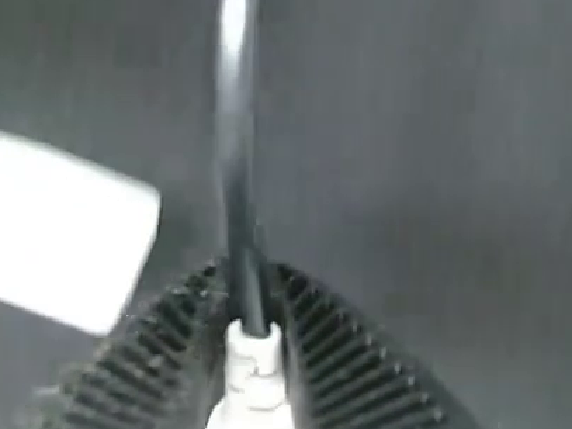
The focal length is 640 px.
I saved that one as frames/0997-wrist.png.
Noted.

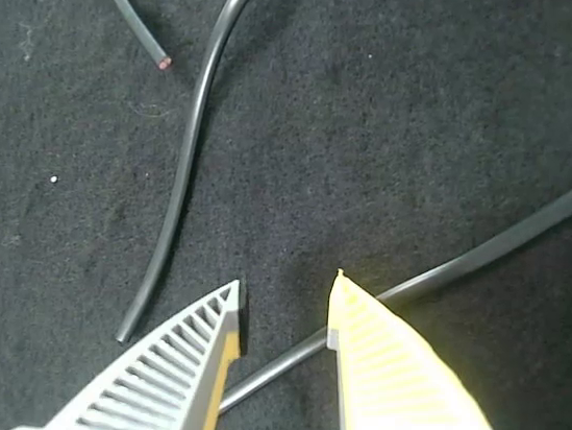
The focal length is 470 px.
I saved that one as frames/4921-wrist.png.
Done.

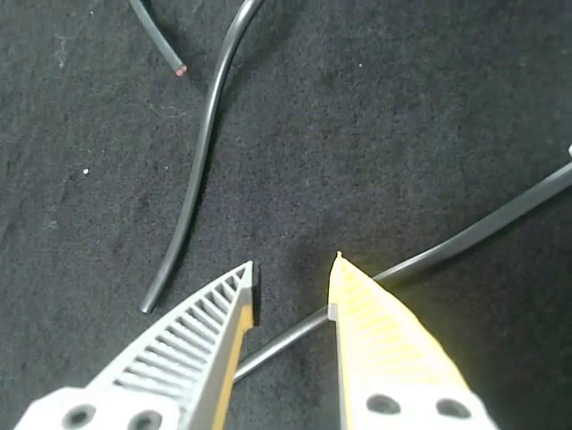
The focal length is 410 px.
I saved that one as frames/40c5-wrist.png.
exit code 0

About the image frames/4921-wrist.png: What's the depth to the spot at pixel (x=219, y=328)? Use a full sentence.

The spot at pixel (x=219, y=328) appears at a camera distance of 11.0 cm.

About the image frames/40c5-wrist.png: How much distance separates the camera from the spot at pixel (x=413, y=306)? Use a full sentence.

The camera sees the spot at pixel (x=413, y=306) at a depth of 12.3 cm.

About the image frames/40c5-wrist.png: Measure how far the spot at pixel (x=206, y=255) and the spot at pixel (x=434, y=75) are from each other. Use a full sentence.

The 3D distance between the spot at pixel (x=206, y=255) and the spot at pixel (x=434, y=75) comes to 9.5 cm.

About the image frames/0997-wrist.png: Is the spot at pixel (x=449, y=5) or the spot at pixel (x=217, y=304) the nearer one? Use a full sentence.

Of the spot at pixel (x=449, y=5) and the spot at pixel (x=217, y=304), the shallower in depth is the spot at pixel (x=217, y=304).

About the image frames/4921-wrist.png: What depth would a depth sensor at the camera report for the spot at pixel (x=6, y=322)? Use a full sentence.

The distance between the camera and the spot at pixel (x=6, y=322) comes out to 16.5 cm.

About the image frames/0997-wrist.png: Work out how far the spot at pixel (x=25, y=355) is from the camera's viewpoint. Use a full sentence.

Along the camera's viewing axis, the spot at pixel (x=25, y=355) is 19.0 cm out.

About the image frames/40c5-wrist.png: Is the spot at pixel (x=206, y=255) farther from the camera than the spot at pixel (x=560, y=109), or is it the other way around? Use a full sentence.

Comparing how far the spot at pixel (x=206, y=255) and the spot at pixel (x=560, y=109) are from the camera, the farther is the spot at pixel (x=206, y=255).

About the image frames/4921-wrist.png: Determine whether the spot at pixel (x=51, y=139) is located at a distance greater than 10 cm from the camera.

yes

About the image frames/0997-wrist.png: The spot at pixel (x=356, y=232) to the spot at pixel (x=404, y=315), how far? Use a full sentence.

The actual distance between the spot at pixel (x=356, y=232) and the spot at pixel (x=404, y=315) is close to 3.1 cm.

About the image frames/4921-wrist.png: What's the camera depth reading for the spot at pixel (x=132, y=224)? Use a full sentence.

From where the picture was taken, the spot at pixel (x=132, y=224) is about 15.2 cm away.

